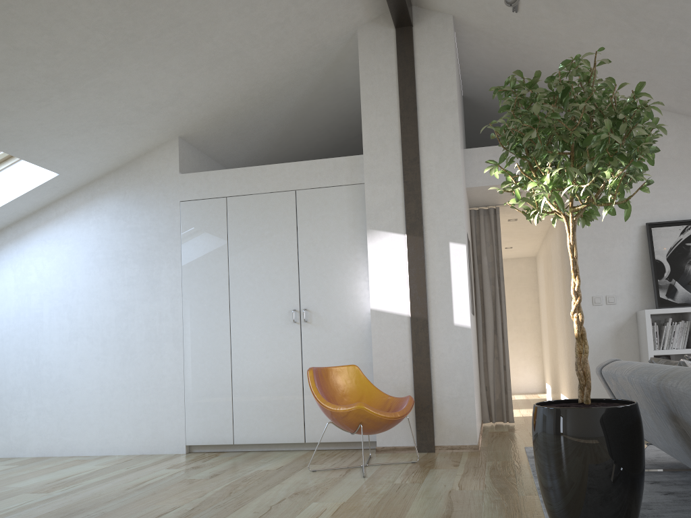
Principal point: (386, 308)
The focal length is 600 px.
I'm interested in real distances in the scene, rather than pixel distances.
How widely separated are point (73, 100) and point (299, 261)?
2.06 metres

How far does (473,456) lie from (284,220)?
8.33 ft

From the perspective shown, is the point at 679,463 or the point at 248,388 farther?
the point at 248,388

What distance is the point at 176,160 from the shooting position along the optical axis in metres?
5.43

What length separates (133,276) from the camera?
17.8 feet

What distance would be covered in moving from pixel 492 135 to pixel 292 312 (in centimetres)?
298

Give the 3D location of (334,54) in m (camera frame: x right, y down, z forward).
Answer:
(-0.46, -2.23, 5.26)

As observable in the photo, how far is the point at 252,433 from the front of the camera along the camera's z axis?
5.15m

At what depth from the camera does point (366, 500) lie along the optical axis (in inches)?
129

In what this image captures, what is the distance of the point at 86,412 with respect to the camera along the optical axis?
5.42 metres

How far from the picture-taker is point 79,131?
15.7ft

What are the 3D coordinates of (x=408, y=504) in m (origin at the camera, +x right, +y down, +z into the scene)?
(0.11, 1.03, 3.14)

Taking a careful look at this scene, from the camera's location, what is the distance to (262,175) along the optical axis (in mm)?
5277

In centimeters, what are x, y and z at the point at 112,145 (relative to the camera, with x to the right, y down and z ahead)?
(-236, -140, 515)

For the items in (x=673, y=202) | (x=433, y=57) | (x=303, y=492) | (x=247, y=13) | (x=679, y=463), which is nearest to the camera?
(x=303, y=492)

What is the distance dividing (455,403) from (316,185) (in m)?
2.20

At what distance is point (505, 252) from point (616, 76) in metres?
4.70

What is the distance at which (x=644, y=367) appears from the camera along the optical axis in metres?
2.90

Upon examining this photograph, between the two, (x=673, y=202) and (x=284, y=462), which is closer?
(x=284, y=462)

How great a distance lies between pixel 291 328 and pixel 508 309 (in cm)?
584

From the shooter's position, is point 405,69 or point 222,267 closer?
point 405,69

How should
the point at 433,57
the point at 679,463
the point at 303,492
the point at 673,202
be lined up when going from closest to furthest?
the point at 303,492 < the point at 679,463 < the point at 433,57 < the point at 673,202

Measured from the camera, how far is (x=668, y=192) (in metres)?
5.28
